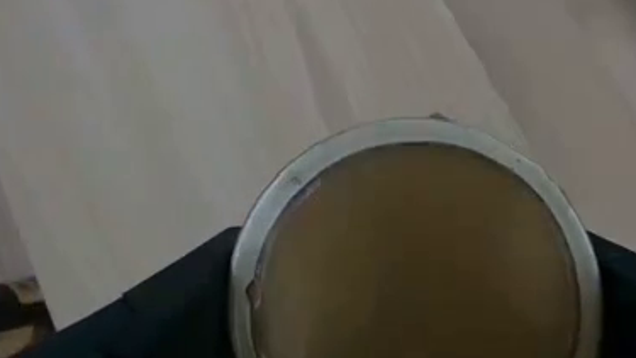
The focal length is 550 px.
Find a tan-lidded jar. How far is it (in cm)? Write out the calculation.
Pixel: (416, 294)
Opposite edges: (229, 288), (599, 288)
Apparent size = 599 - 229 = 370 px
Real size ≈ 5.7 cm
Depth = focal length × real size / apparent size = 550 × 5.7 / 370 = 8.5 cm
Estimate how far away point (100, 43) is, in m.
0.23
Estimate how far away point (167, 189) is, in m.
0.22
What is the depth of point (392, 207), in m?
0.09
